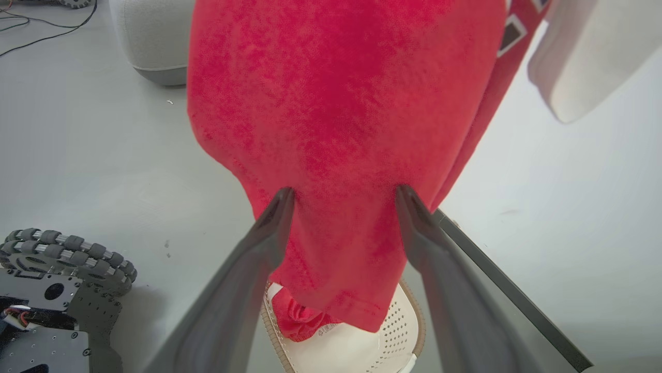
What's the depth of the spot at (567, 252) in this frame? Tell me briefly.
In camera coordinates, the spot at (567, 252) has a depth of 43.8 cm.
Looking at this photo, what's the depth of the spot at (558, 184)? Tell me briefly.
Along the camera's viewing axis, the spot at (558, 184) is 43.4 cm out.
Estimate the camera's range to the spot at (608, 300). Tell me briefly.
The spot at (608, 300) sits 40.0 cm from the camera.
